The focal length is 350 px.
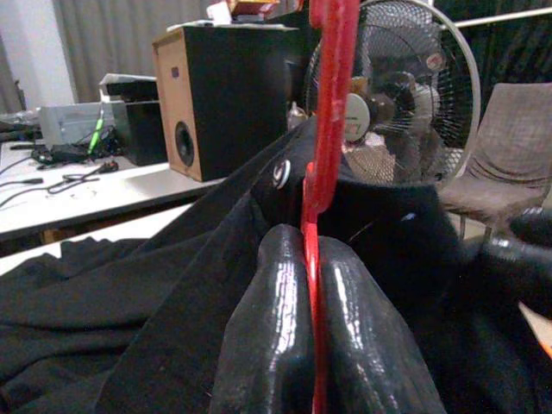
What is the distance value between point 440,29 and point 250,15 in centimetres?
48.8

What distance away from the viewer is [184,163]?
921mm

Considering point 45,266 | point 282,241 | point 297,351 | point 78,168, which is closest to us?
point 297,351

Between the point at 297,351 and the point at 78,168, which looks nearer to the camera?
the point at 297,351

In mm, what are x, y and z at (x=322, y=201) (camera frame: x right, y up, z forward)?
(10, 2, 77)

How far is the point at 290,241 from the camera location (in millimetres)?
76

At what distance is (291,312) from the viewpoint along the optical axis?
0.060 meters

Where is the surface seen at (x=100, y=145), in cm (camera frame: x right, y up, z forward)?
(-61.2, 21.8, 120.4)

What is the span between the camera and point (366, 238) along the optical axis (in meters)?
0.104

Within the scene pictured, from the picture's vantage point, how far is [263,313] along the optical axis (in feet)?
0.195

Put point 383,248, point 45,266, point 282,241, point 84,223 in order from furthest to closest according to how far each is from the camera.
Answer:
point 84,223 → point 45,266 → point 383,248 → point 282,241

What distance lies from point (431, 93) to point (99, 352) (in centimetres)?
68.8

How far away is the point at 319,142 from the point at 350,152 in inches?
29.21

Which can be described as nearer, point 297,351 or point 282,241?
point 297,351

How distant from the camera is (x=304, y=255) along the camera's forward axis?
2.98 inches

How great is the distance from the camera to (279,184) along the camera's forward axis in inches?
4.40

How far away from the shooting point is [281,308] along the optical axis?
0.198ft

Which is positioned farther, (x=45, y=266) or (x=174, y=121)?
(x=174, y=121)

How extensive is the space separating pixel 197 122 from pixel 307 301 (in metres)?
0.813

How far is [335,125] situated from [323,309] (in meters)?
0.035

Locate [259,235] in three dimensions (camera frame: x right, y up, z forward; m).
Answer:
(-0.006, -0.009, 0.117)

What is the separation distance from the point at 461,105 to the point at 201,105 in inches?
21.63

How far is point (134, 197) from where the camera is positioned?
79.3 cm
